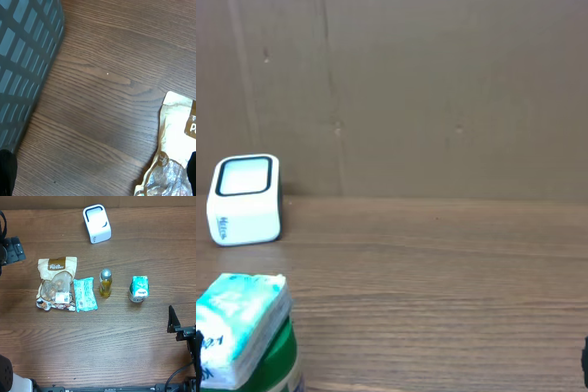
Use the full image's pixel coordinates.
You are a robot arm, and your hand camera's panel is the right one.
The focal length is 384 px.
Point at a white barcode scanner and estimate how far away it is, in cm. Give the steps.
Location: (245, 200)
Edges: (207, 202), (281, 198)
Apparent size = √((281 − 207)² + (202 − 198)²) = 74 px
True size ≈ 9.3 cm
Distance from the camera = focal length × true size / apparent size = 384 × 9.3 / 74 = 48.3 cm
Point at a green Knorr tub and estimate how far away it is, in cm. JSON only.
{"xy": [252, 380], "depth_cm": 22.0}
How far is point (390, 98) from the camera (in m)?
0.575
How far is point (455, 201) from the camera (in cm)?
62.3
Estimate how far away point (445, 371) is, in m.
0.316
